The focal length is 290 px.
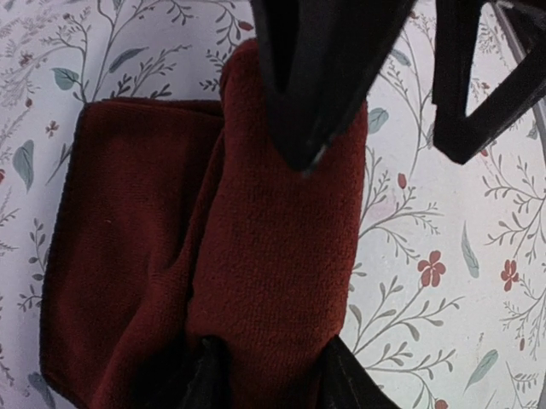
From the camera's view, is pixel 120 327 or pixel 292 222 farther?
pixel 120 327

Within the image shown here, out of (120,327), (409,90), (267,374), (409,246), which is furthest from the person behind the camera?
(409,90)

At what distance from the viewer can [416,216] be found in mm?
135

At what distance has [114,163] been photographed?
4.76 inches

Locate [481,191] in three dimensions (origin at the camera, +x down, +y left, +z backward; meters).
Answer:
(-0.005, -0.125, -0.141)

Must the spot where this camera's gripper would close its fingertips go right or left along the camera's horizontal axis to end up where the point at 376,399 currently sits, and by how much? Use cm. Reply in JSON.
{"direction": "right", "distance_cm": 2.5}

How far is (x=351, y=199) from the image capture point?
84 millimetres

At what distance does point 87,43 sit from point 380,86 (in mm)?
194

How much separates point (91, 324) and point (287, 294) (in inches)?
3.60

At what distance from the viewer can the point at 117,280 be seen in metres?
0.11

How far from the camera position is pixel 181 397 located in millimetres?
57

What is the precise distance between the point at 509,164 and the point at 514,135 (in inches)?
1.13

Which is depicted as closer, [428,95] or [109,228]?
[109,228]

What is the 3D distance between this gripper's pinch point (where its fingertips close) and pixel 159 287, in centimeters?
4.5

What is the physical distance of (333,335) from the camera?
3.23 inches

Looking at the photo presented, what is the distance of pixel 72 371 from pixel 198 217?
0.10 m

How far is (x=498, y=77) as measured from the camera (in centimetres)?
16.9

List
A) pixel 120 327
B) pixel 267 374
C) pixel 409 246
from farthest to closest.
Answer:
pixel 409 246, pixel 120 327, pixel 267 374

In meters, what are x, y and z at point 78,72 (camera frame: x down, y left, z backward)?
(-0.082, 0.123, -0.146)

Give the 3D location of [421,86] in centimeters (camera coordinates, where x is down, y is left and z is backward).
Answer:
(-7.2, -9.5, -15.7)

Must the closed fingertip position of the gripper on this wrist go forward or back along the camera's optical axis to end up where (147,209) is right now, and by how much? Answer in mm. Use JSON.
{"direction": "forward", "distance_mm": 22}

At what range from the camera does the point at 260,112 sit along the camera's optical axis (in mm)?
80

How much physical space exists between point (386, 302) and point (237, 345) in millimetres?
79

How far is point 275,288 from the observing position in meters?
0.08

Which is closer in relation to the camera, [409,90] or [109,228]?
[109,228]

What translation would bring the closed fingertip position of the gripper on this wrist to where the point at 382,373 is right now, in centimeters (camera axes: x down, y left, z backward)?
(3.1, -5.3, -2.1)
